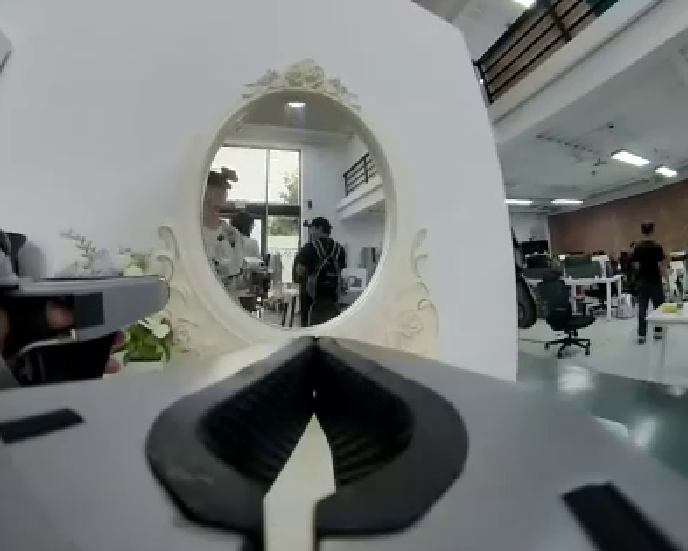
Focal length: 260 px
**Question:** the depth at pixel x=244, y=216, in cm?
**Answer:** 55.9 centimeters.

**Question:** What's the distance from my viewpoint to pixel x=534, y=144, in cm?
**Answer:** 263.8 centimeters.

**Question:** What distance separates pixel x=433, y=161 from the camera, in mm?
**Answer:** 674 millimeters.

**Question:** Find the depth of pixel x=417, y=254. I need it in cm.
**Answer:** 64.2 centimeters.

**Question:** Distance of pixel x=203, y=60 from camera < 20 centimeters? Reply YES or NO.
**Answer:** NO.

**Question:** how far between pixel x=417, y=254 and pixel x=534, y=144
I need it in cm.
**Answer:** 331.3 centimeters.

